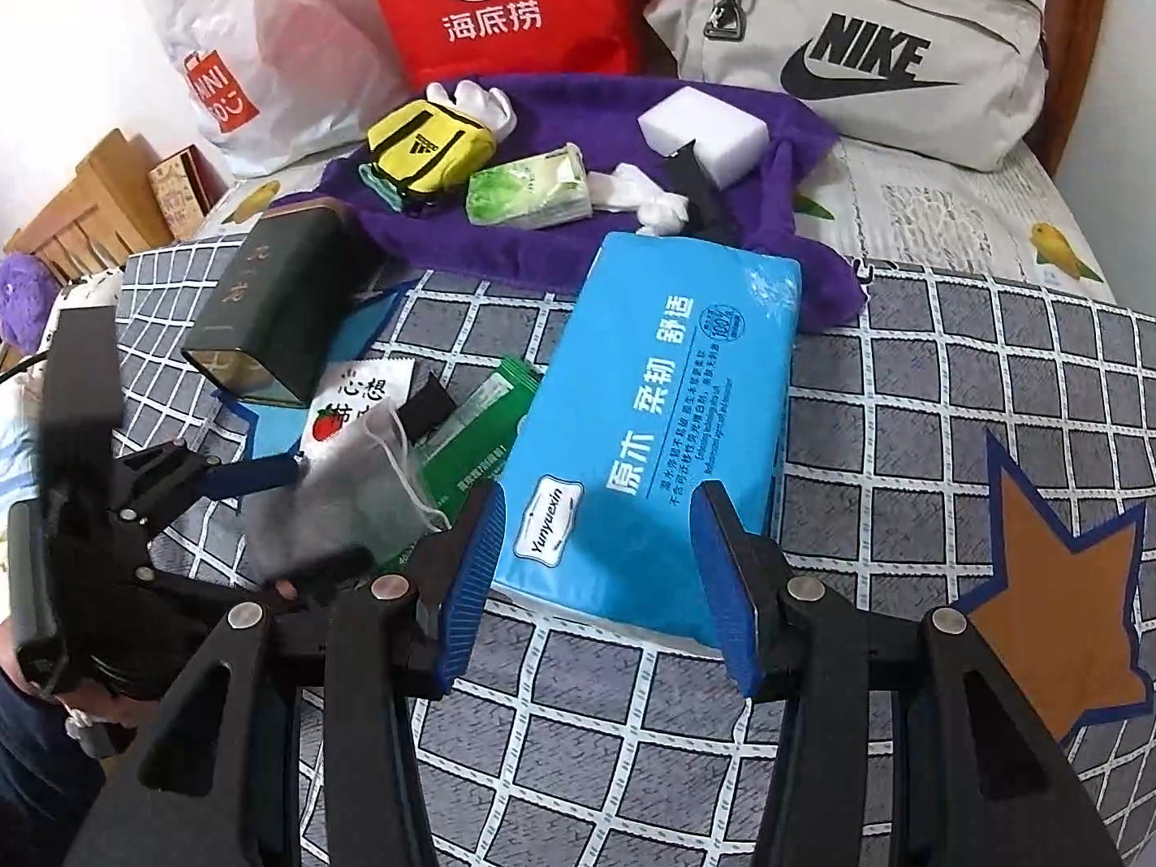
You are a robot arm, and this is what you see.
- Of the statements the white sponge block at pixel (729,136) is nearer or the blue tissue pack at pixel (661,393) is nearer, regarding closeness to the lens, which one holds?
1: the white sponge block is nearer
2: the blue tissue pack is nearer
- 2
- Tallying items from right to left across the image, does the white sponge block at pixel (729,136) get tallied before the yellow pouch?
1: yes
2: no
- 1
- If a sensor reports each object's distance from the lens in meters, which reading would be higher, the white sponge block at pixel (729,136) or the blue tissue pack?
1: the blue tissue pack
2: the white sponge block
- 2
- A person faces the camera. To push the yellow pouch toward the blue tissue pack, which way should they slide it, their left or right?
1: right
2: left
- 2
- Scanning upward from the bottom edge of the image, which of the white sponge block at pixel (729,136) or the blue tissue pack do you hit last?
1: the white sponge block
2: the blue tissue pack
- 1
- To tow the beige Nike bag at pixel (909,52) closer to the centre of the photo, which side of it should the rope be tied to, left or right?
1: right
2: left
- 2
